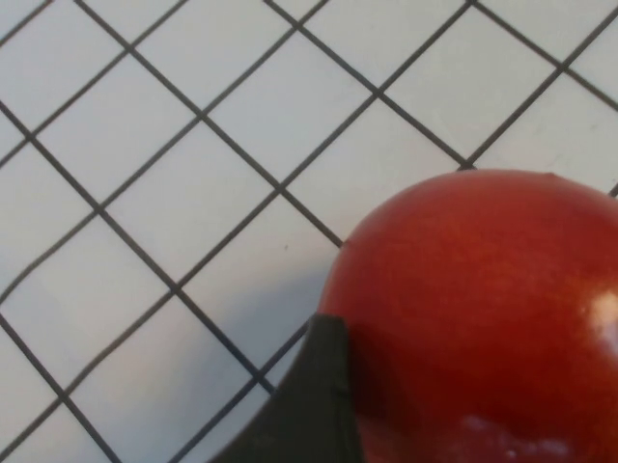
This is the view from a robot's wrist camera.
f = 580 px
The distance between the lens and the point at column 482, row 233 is 9.6cm.
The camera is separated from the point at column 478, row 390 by 8.8cm.
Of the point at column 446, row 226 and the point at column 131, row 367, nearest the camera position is the point at column 446, row 226.
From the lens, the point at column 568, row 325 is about 8.6cm away.
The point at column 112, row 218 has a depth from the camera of 20.6cm.
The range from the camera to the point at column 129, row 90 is 21.7cm.
